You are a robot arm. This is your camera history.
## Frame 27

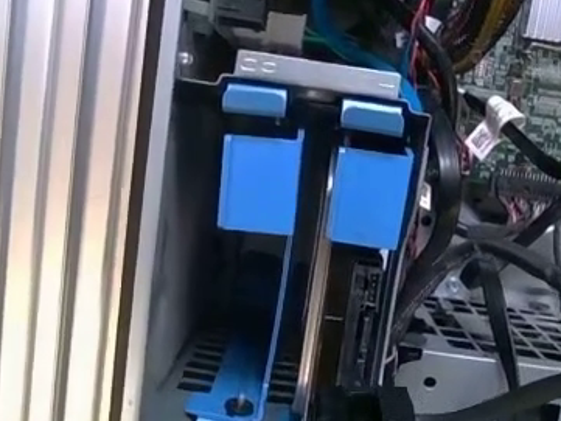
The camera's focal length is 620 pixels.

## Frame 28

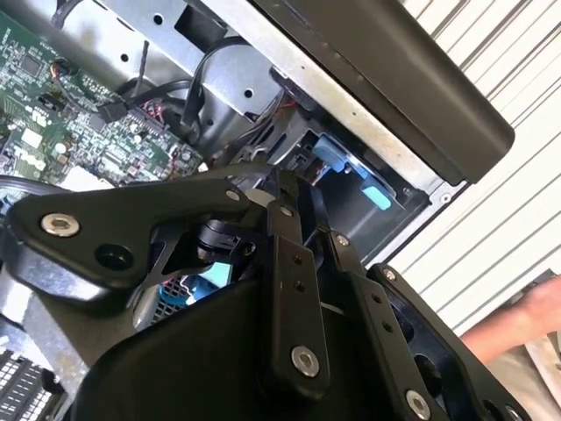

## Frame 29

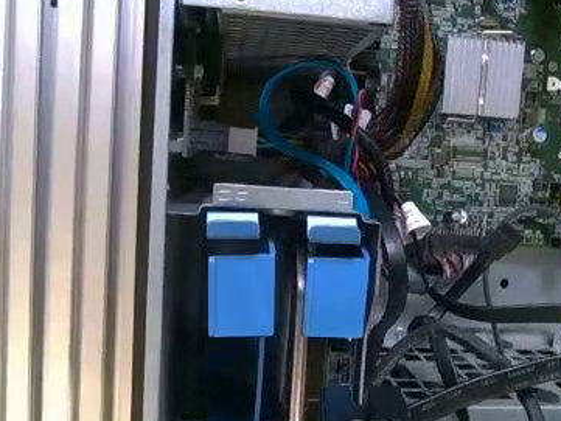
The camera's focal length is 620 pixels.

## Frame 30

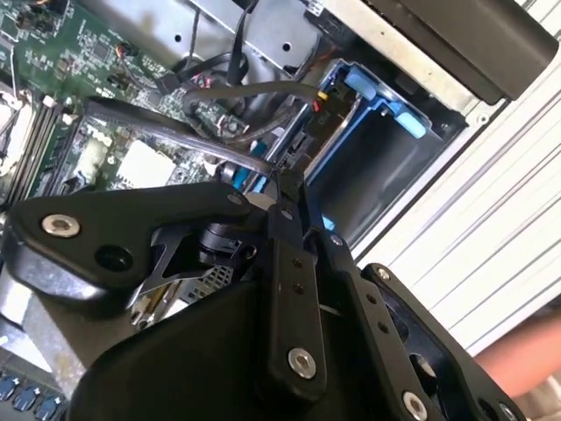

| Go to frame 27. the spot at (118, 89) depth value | 32.2 centimetres. |
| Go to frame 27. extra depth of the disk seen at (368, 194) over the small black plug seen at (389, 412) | 2.9 centimetres. |
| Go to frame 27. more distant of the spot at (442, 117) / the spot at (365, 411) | The spot at (442, 117). |
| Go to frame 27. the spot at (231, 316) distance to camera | 30.8 centimetres. |
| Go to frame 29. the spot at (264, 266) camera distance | 19.3 centimetres. |
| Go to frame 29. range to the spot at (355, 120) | 24.3 centimetres. |
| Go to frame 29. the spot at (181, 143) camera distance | 19.7 centimetres. |
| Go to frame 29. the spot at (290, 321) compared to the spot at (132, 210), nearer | The spot at (290, 321). |
